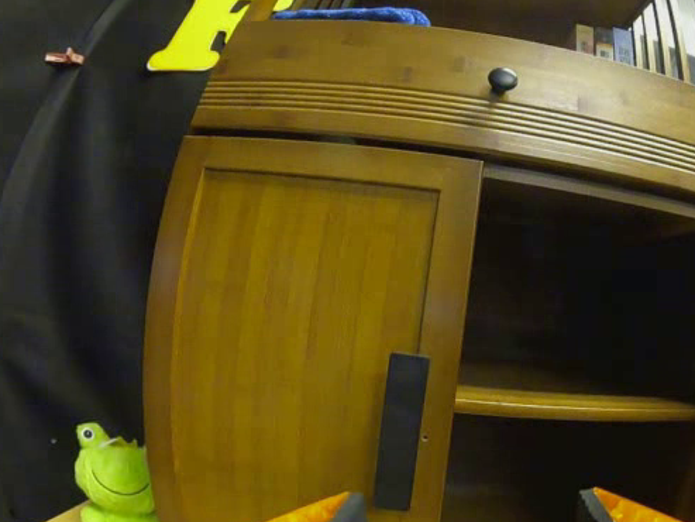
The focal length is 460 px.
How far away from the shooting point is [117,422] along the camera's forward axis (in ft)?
2.90

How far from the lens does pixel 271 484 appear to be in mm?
377

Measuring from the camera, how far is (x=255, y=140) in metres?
0.41

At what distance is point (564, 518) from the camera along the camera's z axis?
581 mm

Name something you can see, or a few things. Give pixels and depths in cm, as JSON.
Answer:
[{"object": "dark vertical handle", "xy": [403, 431], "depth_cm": 34.4}, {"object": "green frog toy", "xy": [117, 493], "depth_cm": 48.2}, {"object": "wooden shoe cabinet", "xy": [477, 98], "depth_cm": 38.2}]

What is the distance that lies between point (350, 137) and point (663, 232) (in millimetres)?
378

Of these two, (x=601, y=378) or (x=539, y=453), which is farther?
(x=539, y=453)

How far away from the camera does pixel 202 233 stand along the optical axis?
0.41 meters

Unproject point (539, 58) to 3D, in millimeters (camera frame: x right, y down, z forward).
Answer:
(175, -234, 379)

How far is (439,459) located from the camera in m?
0.35

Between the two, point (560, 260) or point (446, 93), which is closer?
point (446, 93)

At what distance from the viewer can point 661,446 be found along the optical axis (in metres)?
0.41

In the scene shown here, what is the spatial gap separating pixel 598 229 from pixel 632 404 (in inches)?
10.02

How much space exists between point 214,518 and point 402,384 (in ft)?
0.88

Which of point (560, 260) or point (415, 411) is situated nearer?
point (415, 411)

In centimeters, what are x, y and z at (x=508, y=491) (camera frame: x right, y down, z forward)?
(27.6, 49.5, 70.6)

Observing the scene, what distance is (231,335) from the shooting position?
1.289ft

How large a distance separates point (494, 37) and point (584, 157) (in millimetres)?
172
